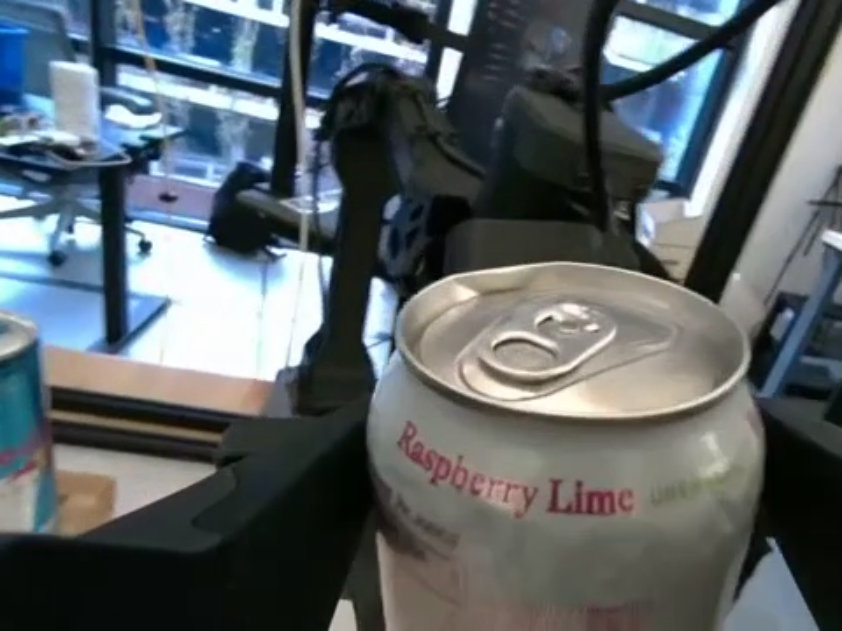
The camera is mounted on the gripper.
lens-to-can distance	7 centimetres.
